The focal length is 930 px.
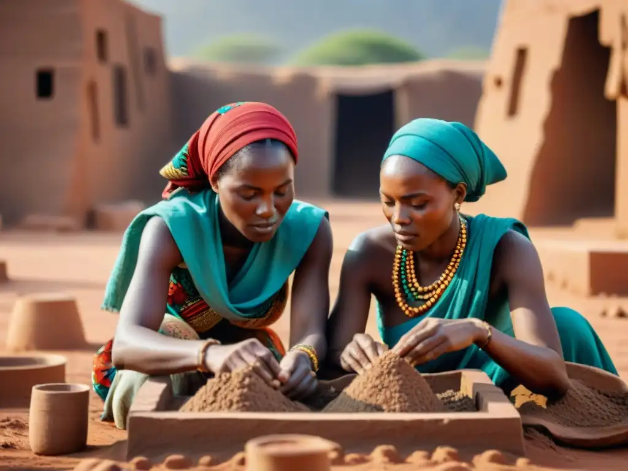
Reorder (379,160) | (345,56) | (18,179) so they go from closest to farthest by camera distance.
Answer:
(18,179) < (379,160) < (345,56)

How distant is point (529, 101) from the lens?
528 inches

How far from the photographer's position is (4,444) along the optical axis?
129 inches

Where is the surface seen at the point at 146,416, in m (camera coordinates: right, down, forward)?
(-0.47, 0.51, 2.62)

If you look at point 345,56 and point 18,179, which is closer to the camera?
point 18,179

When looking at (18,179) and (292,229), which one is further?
(18,179)

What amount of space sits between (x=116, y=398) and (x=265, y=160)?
1068 millimetres

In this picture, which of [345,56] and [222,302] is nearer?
[222,302]

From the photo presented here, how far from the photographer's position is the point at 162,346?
3.03 meters

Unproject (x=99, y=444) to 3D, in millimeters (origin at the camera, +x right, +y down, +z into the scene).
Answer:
(-764, 742, 3322)

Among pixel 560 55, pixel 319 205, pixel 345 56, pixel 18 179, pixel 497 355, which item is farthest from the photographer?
pixel 345 56

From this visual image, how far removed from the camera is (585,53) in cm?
1316

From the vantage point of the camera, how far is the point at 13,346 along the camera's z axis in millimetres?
5699

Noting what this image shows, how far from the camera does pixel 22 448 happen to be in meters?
3.29

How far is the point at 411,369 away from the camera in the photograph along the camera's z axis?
9.44 feet

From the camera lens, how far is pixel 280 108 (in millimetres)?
22109

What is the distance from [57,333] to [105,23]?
12968mm

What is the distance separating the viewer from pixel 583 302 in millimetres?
7492

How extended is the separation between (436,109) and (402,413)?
19.6m

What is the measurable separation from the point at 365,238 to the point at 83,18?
46.1 feet

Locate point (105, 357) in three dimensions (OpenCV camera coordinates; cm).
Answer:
(-85, 50, 380)

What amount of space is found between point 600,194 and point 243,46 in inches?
2424

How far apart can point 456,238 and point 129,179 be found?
1618 centimetres
